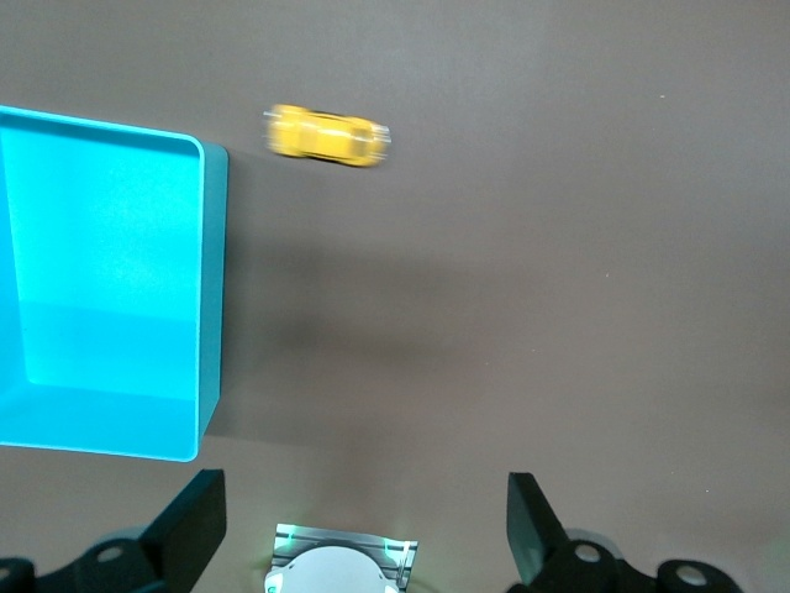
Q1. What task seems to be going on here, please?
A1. Possibly putting a toy car into a bin

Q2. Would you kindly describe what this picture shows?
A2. A gripper's black fingers are seen from above a plain grey-brown surface, with a yellow toy car next to an empty bright blue bin.

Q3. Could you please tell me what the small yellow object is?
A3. It is a toy car.

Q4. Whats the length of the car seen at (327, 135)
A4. 0.123 m

